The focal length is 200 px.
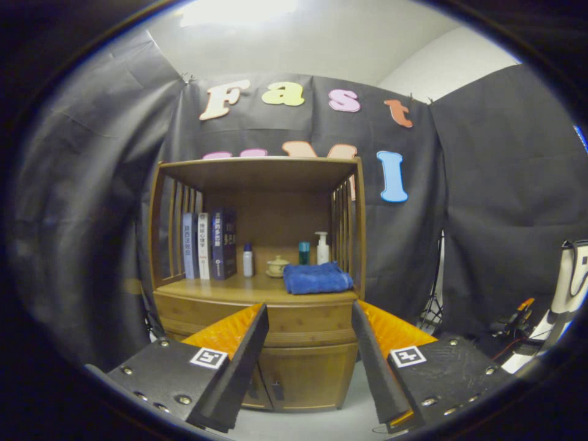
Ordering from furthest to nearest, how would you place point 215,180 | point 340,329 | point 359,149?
point 359,149, point 215,180, point 340,329

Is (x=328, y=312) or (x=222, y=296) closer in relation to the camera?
(x=328, y=312)

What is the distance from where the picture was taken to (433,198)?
3.018 feet

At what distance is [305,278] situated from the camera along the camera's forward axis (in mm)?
488

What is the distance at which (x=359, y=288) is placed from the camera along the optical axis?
1.450 ft

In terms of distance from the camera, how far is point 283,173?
0.585 metres

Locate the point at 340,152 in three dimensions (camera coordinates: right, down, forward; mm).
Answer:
(219, -378, 902)

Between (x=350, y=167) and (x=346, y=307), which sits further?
(x=350, y=167)

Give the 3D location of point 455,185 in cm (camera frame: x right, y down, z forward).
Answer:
(93.2, -25.0, 87.8)

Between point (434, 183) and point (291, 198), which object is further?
point (434, 183)

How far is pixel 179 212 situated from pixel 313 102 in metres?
0.922

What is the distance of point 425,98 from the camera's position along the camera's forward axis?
103.6 cm

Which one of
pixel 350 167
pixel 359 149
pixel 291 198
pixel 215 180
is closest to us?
pixel 350 167

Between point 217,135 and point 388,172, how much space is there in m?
0.885

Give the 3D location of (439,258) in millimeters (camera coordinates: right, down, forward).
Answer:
(848, 251, 932)

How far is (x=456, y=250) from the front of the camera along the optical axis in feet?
2.860

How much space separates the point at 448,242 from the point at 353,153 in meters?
0.810

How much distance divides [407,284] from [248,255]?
812 mm

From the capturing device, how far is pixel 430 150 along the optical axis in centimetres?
92.5

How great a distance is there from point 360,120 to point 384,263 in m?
0.881

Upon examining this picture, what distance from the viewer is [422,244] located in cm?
89.7

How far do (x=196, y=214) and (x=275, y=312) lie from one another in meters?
0.459

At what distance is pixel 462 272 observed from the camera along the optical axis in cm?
81.7
